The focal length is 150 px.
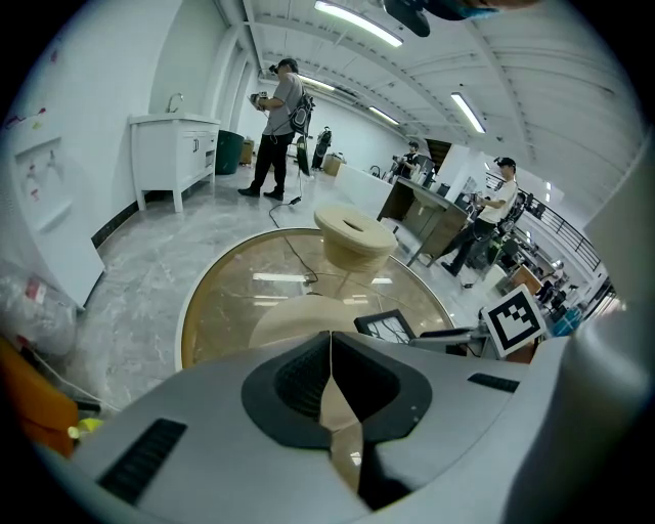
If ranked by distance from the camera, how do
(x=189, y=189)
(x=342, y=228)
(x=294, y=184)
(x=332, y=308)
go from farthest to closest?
(x=294, y=184) > (x=189, y=189) > (x=332, y=308) > (x=342, y=228)

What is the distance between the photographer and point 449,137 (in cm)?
330.6

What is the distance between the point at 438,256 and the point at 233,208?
90.25 inches

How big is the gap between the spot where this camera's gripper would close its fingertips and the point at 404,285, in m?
0.47

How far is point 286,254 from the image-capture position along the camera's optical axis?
1.519 feet

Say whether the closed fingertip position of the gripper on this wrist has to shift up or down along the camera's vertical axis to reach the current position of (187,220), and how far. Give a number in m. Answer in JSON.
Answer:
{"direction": "up", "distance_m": 0.359}

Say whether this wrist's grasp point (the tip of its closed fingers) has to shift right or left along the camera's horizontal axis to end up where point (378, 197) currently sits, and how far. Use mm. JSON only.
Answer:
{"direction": "right", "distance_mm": 944}

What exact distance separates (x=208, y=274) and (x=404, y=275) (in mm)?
555

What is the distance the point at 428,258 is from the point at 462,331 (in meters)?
2.23

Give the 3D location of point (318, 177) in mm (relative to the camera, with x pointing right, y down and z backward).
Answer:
(-268, -2236, -3987)

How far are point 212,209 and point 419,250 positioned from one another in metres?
2.06

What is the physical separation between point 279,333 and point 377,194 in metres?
2.92

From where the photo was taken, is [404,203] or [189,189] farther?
[404,203]

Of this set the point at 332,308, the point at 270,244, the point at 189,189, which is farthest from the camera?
the point at 189,189

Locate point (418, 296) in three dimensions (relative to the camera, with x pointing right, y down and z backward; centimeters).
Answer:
(29.8, 12.6, -46.6)

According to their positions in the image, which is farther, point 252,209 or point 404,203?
point 404,203

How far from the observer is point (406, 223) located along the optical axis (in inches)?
80.41

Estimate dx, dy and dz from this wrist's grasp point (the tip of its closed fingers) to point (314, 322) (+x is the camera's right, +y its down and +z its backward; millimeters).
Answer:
(-57, 177, -417)

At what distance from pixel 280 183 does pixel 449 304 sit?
92.17 inches

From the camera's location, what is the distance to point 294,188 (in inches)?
94.50

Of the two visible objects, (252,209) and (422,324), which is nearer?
(422,324)

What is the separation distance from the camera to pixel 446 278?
1.76 m

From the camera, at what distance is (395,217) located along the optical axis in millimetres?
2064

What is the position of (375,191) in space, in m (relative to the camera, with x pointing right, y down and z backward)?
(0.872, -1.250, -2.710)

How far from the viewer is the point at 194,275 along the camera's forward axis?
2.228 feet

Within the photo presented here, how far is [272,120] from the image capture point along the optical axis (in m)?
1.21

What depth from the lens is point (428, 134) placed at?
398.4 centimetres
